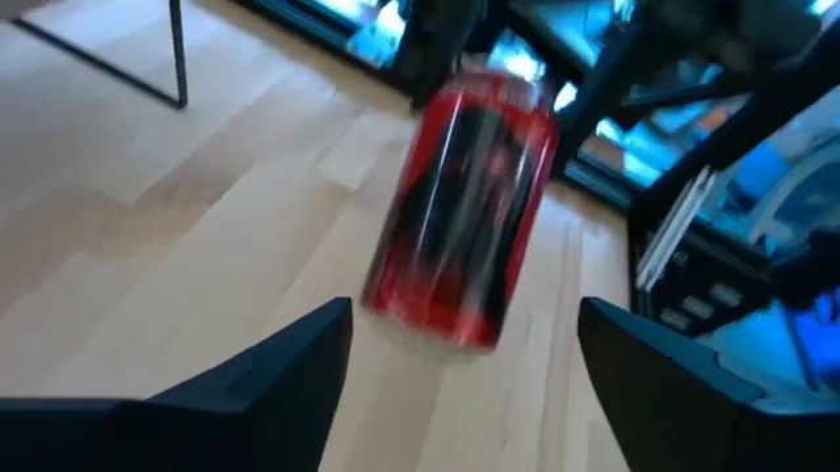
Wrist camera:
I'm curious how wide the can is. Roughly is fine.
Answer: 59mm
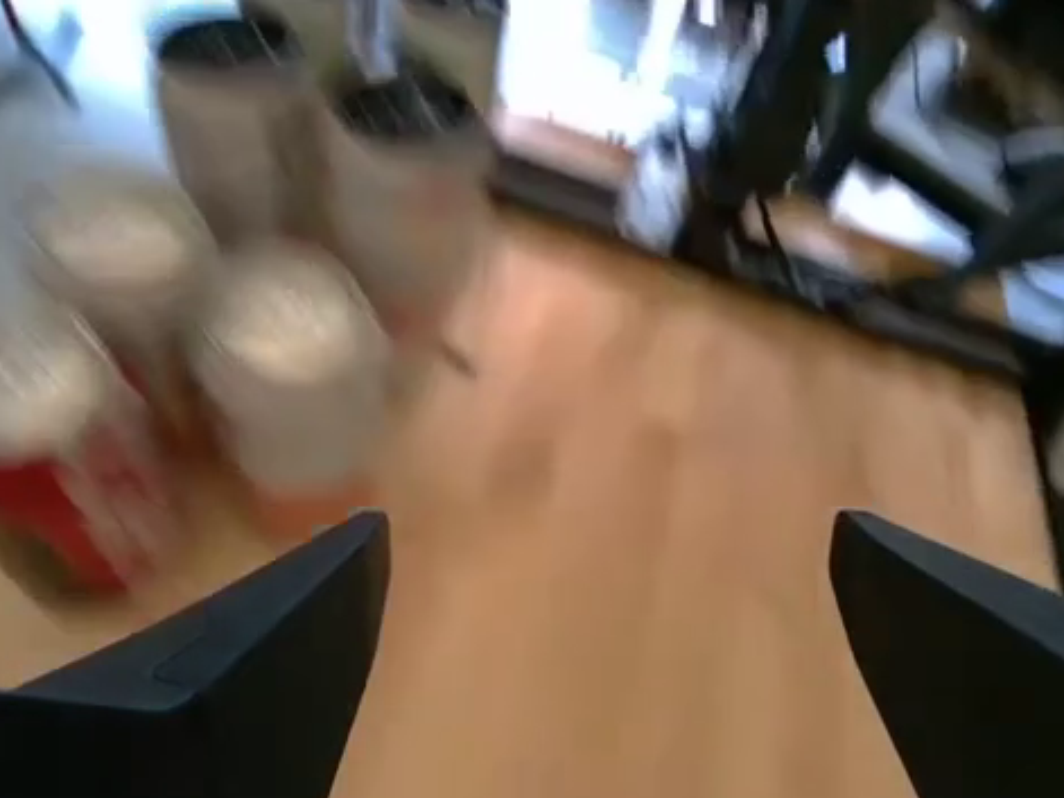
I'm curious how wide the cans is. Roughly is fine.
Answer: 63mm
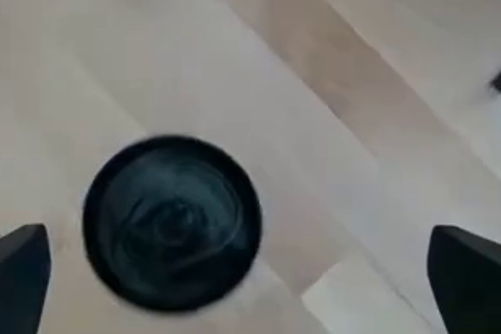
I'm curious how wide the dark-topped cylindrical can is. Roughly is fine.
Answer: 104mm
